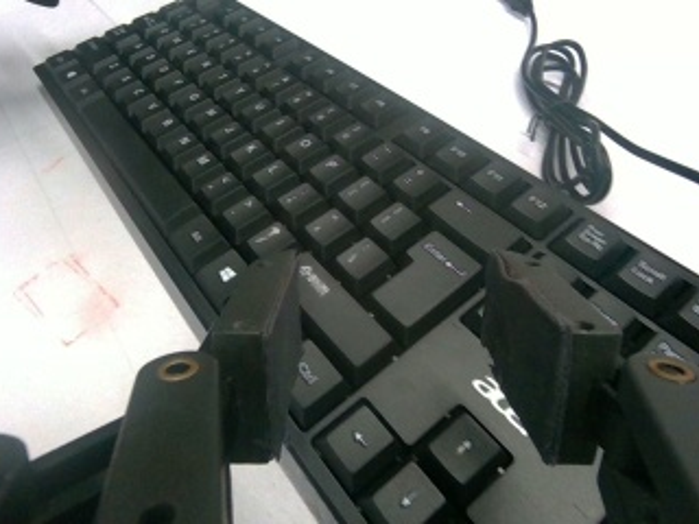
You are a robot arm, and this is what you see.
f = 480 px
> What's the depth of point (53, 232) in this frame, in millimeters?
214 millimeters
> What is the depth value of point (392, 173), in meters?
0.185 meters
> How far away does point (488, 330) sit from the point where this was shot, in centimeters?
9.8 centimeters
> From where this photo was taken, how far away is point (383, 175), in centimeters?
18.4 centimeters
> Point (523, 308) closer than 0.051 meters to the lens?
no
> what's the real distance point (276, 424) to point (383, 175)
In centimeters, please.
12.4 centimeters
